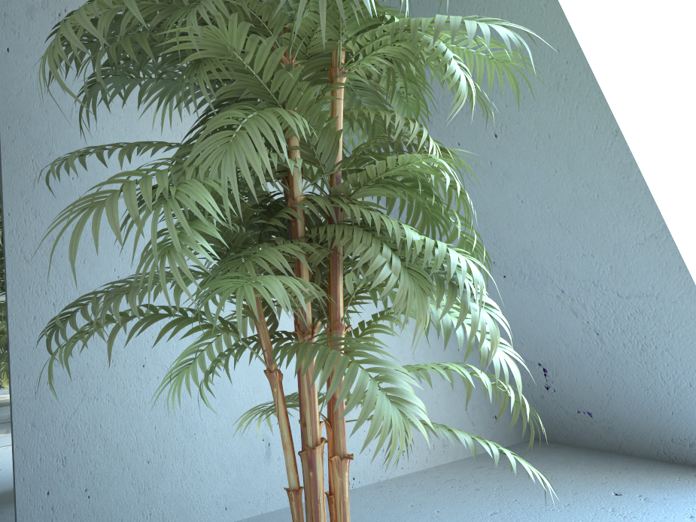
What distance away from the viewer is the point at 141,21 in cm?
98

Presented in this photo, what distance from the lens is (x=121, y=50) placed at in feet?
3.90

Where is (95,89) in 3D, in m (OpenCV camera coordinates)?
(-0.50, -0.34, 1.34)

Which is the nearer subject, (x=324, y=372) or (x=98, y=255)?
(x=324, y=372)

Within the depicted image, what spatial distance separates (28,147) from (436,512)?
1738 millimetres

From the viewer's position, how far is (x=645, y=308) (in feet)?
7.21

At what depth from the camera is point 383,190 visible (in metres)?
1.30

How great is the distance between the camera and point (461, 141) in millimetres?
2258

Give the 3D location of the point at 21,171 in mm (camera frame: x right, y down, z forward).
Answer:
(-966, -266, 1994)

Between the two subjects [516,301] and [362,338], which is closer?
[362,338]

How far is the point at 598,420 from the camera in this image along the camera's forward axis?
2.76 metres

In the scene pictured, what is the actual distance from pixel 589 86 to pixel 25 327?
175cm

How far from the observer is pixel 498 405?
121 inches

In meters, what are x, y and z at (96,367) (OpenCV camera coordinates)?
(-0.78, 0.33, 2.07)

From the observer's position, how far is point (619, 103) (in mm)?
1847

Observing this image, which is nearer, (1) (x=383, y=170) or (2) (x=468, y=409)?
(1) (x=383, y=170)

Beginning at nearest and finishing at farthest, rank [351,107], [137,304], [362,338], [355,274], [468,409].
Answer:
[355,274], [362,338], [351,107], [137,304], [468,409]

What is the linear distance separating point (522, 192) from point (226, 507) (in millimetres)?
1464

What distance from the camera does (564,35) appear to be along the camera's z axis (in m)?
1.77

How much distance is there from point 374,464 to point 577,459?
87 centimetres

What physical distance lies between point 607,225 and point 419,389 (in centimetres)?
110

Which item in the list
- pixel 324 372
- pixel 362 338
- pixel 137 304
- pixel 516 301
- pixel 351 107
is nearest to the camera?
pixel 324 372

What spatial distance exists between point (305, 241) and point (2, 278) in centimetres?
119
